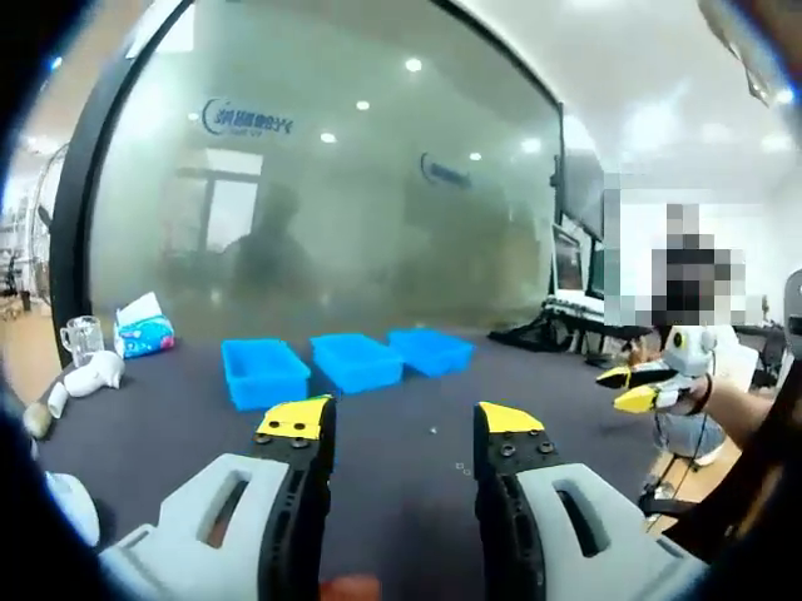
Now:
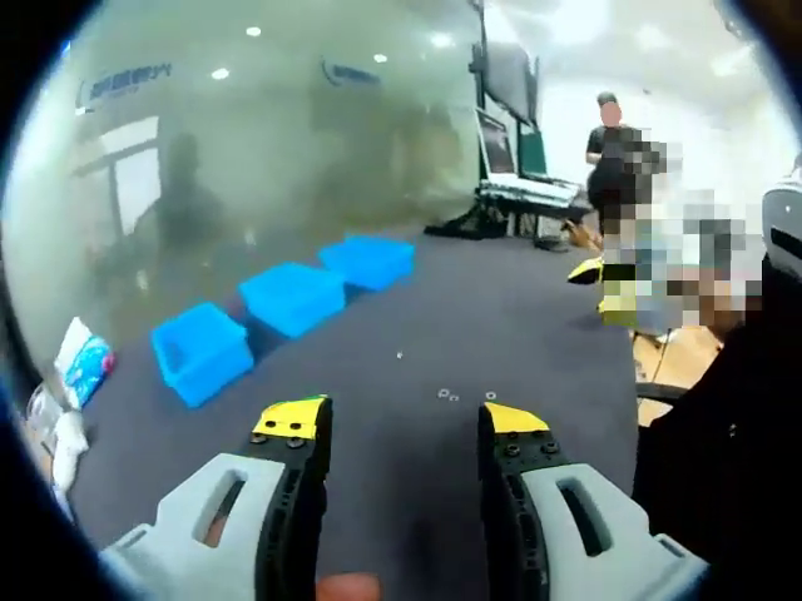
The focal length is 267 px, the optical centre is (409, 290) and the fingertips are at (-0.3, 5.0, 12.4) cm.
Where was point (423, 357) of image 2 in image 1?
[454, 437]
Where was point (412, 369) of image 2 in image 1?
[442, 445]
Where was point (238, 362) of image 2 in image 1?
[294, 393]
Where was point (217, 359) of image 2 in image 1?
[276, 383]
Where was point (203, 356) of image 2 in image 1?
[265, 375]
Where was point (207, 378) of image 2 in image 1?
[262, 394]
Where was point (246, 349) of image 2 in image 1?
[304, 387]
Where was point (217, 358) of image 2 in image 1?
[277, 382]
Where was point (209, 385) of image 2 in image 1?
[262, 399]
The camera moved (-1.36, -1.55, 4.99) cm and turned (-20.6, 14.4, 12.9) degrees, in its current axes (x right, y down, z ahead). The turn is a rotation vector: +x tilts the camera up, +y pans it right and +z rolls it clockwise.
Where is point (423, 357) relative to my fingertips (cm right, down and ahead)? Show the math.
In image 1: (454, 437)
Lens distortion: too large to triangulate
Depth by eye ≈ 29.6 cm
Right of the camera ≈ 1.6 cm
Down from the camera ≈ 7.6 cm
Offset = (right, down, depth) − fingertips = (1.6, 7.6, 29.6) − (-0.3, 5.0, 12.4) = (1.9, 2.6, 17.2) cm
Would closing now pinch that exact spot? no
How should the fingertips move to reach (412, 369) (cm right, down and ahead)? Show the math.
In image 1: (442, 445)
Lens distortion: too large to triangulate
Depth by eye ≈ 27.9 cm
Right of the camera ≈ 0.4 cm
Down from the camera ≈ 8.6 cm
Offset = (right, down, depth) − fingertips = (0.4, 8.6, 27.9) − (-0.3, 5.0, 12.4) = (0.7, 3.6, 15.5) cm
Would closing now pinch that exact spot? no
